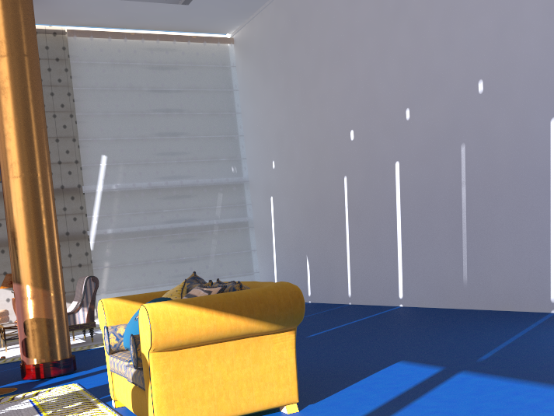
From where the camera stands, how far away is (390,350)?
20.9ft

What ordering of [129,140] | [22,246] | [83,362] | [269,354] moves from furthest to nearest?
[129,140] → [83,362] → [22,246] → [269,354]

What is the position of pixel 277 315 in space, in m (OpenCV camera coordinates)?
(0.01, 0.66, 4.23)

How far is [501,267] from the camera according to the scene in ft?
27.0

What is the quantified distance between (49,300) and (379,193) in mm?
5214

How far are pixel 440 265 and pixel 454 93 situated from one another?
7.61 feet

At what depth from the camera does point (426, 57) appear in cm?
928

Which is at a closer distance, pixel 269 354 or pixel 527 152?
pixel 269 354

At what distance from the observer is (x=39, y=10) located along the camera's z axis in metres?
13.0

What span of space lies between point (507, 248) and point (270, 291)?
4744mm

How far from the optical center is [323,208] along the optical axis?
480 inches

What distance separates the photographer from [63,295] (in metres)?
7.53

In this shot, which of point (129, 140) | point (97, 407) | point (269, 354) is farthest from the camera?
point (129, 140)

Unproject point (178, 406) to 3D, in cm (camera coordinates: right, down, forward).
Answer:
(-58, 118, 410)

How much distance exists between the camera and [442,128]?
29.8ft

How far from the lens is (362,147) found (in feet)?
35.8

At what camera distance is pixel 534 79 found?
7.56m

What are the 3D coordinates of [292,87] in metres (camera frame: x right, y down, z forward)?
(0.30, -2.24, 12.95)

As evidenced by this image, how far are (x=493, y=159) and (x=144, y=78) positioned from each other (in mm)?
8409

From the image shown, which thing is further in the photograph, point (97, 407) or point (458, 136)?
point (458, 136)

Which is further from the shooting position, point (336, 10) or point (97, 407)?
point (336, 10)

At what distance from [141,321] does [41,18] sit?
429 inches

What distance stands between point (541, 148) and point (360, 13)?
4260 millimetres
